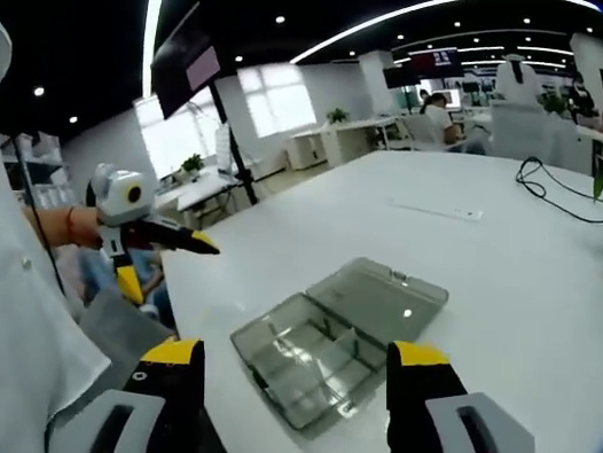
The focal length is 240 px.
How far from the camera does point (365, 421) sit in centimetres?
17.3

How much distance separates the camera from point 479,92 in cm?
459.1

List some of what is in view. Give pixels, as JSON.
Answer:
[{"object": "box", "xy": [336, 334]}]

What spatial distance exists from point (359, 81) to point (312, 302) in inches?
283.92

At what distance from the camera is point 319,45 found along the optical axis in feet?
13.87

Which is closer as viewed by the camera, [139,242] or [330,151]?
[139,242]

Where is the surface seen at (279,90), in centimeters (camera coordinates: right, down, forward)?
(-49.5, -315.8, 496.4)

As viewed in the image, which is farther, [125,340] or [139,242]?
[139,242]

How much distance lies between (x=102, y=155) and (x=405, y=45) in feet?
23.68

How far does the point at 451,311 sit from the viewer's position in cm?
26.0

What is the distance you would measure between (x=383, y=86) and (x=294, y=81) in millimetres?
2157

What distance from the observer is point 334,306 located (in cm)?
30.2

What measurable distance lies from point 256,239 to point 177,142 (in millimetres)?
4582

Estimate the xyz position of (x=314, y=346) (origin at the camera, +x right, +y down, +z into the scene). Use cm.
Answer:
(1.7, 15.2, 28.1)

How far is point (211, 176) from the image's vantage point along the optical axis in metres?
2.63

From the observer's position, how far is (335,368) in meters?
0.24

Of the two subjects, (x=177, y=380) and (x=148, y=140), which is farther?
(x=148, y=140)

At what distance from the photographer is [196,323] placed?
37.6cm
